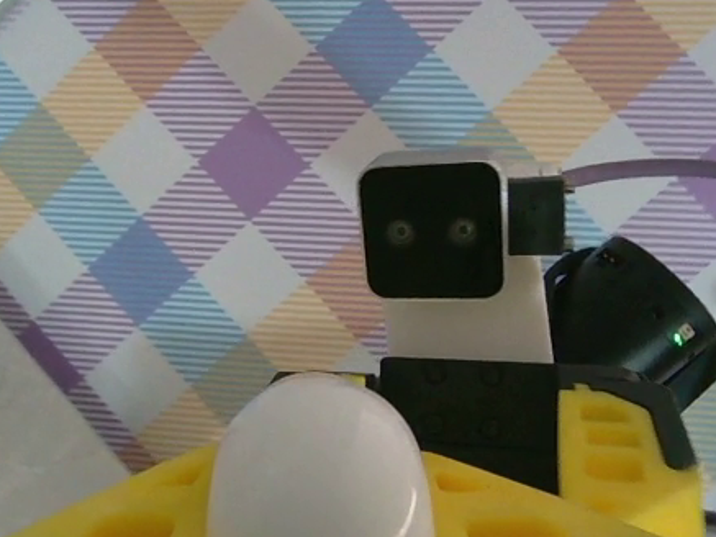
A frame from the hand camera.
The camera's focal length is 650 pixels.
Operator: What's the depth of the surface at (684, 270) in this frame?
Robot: The depth is 26.5 inches.
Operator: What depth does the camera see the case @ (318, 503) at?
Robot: 2.4 inches or so.
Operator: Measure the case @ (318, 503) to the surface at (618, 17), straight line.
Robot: About 27.7 inches apart.
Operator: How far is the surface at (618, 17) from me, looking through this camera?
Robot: I'd estimate 25.6 inches.
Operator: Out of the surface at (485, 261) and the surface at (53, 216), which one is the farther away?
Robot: The surface at (53, 216) lies farther out.
